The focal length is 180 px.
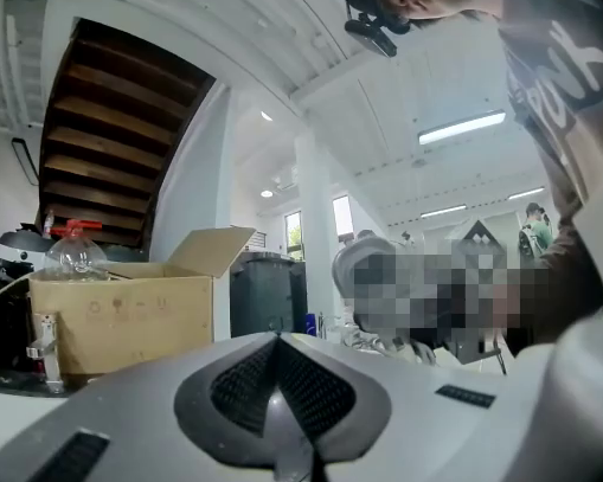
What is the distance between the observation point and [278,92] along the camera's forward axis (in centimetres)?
137.1

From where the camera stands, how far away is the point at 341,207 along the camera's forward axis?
481.7 centimetres

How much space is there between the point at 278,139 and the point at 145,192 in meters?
1.854

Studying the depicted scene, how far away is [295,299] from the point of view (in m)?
1.575

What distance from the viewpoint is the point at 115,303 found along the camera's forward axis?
11.64 inches

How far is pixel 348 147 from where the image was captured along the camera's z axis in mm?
2461

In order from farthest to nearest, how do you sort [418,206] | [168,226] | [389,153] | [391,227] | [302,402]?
[391,227], [418,206], [389,153], [168,226], [302,402]

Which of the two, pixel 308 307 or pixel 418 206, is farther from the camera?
pixel 418 206

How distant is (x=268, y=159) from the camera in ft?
8.863

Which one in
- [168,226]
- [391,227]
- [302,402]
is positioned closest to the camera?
[302,402]

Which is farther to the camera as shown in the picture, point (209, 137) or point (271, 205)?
point (271, 205)

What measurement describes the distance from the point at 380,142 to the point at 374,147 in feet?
0.393

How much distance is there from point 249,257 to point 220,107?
1.295 m

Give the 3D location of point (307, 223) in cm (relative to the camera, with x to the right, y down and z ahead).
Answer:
(5.6, -16.4, 164.5)

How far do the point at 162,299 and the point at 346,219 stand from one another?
4.661 meters

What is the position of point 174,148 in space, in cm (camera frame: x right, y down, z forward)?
(-121.6, -94.0, 139.0)

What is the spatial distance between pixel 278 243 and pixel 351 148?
2.526 meters

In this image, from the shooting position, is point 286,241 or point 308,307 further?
point 286,241

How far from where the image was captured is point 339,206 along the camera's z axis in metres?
4.835

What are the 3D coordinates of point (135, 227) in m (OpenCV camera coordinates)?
(-1.951, -0.177, 1.587)

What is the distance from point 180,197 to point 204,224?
2.361 ft

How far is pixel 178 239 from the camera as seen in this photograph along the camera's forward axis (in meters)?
1.226

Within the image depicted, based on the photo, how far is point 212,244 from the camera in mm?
756
